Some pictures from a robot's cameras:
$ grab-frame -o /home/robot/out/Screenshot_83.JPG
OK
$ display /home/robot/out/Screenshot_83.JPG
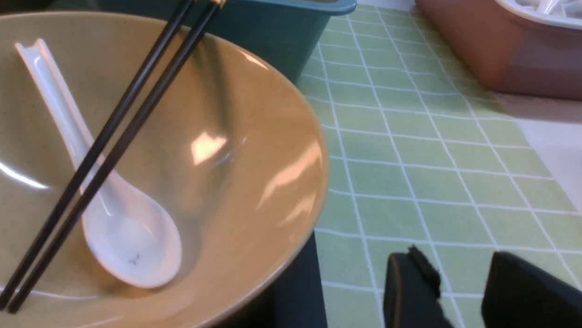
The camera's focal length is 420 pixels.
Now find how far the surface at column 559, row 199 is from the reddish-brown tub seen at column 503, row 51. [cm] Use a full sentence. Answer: distance from the reddish-brown tub seen at column 503, row 51 to the surface at column 559, row 199 is roughly 16.8cm
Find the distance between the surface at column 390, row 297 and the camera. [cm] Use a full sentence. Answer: Relative to the camera, the surface at column 390, row 297 sits at a depth of 9.5cm.
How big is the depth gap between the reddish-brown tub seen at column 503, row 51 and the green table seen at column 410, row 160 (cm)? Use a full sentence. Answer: The depth offset of the reddish-brown tub seen at column 503, row 51 relative to the green table seen at column 410, row 160 is 7.5cm.
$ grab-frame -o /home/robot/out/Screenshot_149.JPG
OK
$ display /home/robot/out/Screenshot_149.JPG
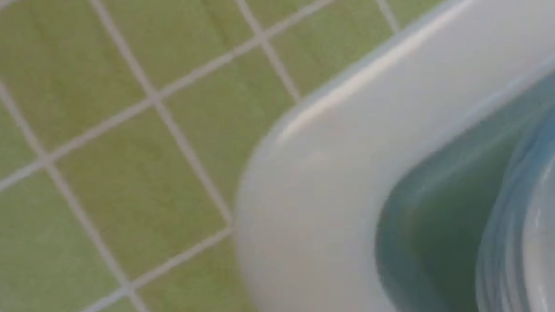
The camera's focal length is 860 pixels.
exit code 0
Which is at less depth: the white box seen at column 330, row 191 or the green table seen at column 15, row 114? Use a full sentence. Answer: Between the white box seen at column 330, row 191 and the green table seen at column 15, row 114, the one more in the foreground is the white box.
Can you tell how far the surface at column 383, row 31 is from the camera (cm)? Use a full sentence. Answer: The distance from the camera to the surface at column 383, row 31 is 28.0cm.
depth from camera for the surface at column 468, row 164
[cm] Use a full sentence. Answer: The surface at column 468, row 164 appears at a camera distance of 27.8cm.
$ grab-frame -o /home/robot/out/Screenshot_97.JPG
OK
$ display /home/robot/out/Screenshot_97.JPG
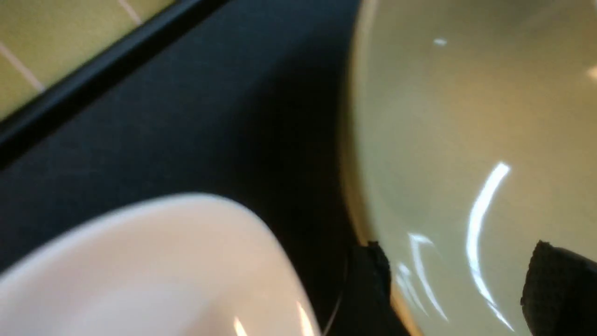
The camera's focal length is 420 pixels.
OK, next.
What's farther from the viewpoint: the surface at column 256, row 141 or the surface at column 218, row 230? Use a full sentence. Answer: Out of the surface at column 256, row 141 and the surface at column 218, row 230, the one further from the camera is the surface at column 256, row 141.
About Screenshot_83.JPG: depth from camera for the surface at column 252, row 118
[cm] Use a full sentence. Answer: From the lens, the surface at column 252, row 118 is about 26.6cm away.
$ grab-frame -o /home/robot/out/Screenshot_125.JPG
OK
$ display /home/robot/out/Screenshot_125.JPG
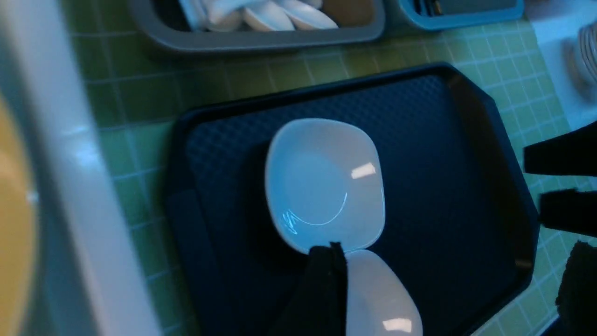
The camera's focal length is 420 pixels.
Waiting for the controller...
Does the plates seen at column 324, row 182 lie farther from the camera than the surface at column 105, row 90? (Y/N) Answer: Y
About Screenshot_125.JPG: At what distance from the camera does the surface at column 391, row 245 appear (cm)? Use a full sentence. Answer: The surface at column 391, row 245 is at a depth of 44.4cm.
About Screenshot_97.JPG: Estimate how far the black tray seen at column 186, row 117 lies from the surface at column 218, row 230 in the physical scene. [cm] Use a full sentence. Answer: Taking depth into account, the surface at column 218, row 230 and the black tray seen at column 186, row 117 are 5.4cm apart.
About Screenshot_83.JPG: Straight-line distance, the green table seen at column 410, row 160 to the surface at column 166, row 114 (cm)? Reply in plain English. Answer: Straight-line distance, the green table seen at column 410, row 160 to the surface at column 166, row 114: 20.5cm.
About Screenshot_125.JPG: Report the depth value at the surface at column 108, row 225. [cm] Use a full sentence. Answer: Looking through the camera, the surface at column 108, row 225 is about 18.2cm away.
